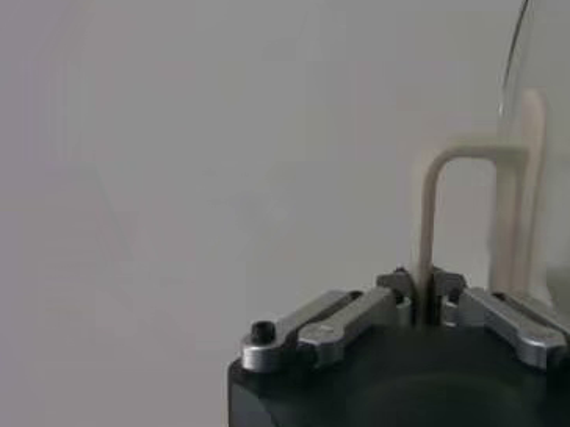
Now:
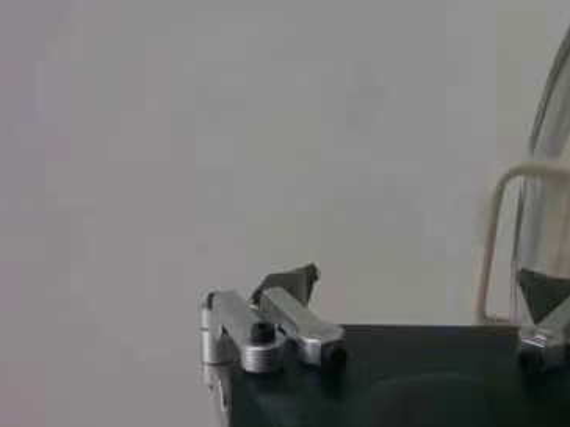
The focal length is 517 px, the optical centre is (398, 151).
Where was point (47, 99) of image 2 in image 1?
out of view
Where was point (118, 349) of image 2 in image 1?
out of view
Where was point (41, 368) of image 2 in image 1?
[110, 3]
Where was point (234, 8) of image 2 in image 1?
out of view
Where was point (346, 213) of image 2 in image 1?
out of view
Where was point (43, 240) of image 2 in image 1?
out of view
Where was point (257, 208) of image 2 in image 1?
out of view
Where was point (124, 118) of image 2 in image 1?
out of view
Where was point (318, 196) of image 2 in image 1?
out of view
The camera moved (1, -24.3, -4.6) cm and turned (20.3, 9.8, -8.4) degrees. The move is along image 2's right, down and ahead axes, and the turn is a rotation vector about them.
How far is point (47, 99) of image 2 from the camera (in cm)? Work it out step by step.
In image 1: out of view, so can't triangulate
Depth by eye ~ 50.7 cm
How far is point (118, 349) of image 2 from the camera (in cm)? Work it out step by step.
In image 1: out of view, so can't triangulate
Depth by eye ~ 53.3 cm
